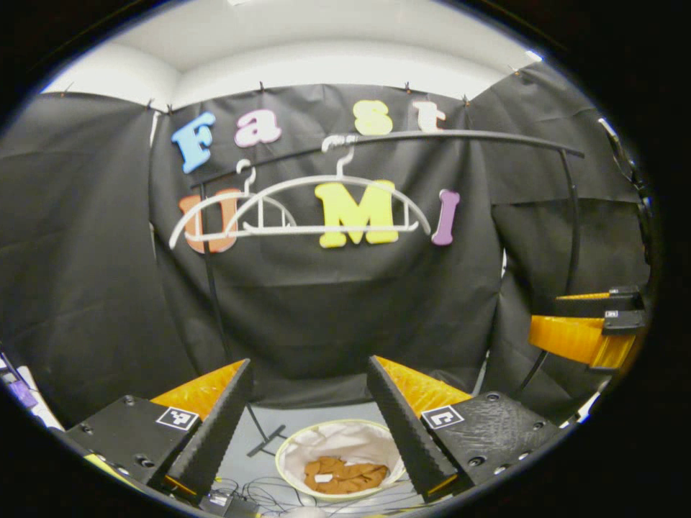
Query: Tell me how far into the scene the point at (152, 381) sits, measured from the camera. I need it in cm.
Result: 59.5
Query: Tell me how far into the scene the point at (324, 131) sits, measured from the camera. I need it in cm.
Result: 80.6
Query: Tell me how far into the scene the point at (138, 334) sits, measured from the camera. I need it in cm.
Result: 61.1
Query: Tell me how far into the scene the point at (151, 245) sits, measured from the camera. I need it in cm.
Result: 74.8
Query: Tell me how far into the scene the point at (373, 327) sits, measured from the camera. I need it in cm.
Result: 93.5
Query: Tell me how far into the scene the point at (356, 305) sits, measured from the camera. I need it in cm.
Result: 90.7
